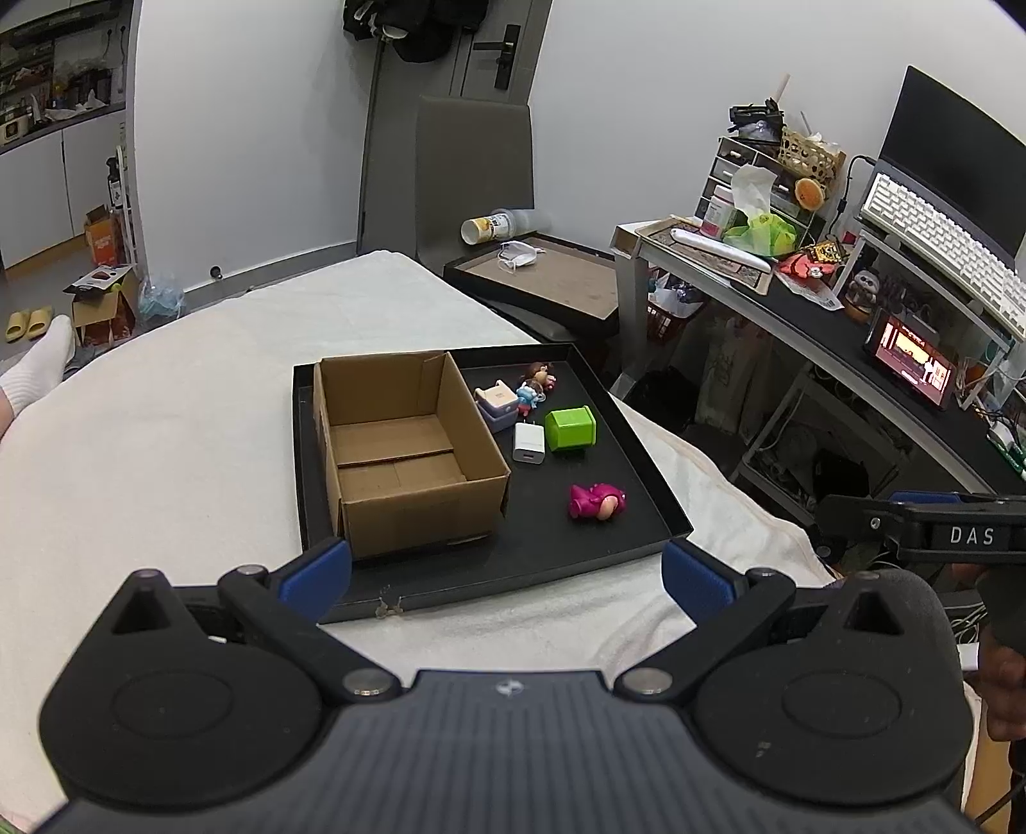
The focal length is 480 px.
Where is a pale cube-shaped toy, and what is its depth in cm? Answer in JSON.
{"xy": [496, 403], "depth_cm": 57.9}
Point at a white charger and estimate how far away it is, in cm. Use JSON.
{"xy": [528, 444], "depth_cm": 57.5}
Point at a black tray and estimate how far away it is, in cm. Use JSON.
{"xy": [648, 536], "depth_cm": 53.4}
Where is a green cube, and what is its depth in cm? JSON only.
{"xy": [569, 428], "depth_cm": 57.4}
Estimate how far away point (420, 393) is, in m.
0.566
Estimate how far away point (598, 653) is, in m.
0.416
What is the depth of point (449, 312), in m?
0.802
